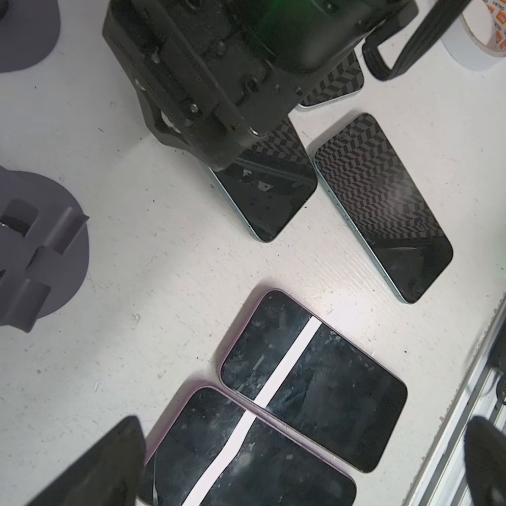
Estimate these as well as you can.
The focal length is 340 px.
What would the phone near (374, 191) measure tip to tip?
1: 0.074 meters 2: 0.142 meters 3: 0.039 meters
2: 0.142 meters
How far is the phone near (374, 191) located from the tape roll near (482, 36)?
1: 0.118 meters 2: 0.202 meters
2: 0.202 meters
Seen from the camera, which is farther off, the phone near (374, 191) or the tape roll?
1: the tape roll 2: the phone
1: the tape roll
